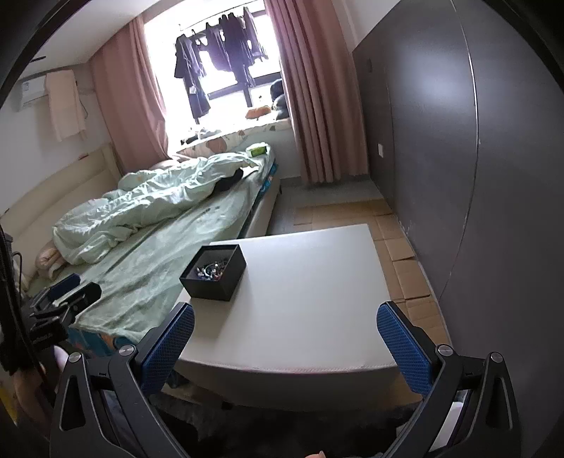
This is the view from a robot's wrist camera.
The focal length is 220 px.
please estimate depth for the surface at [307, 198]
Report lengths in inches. 69.7 inches
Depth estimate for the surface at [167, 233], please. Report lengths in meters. 0.761 meters
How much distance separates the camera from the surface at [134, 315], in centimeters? 42.3 centimeters
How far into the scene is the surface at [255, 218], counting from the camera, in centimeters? 110.9 centimeters
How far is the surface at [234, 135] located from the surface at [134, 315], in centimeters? 181.5 centimeters
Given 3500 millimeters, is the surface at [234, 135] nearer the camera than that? yes
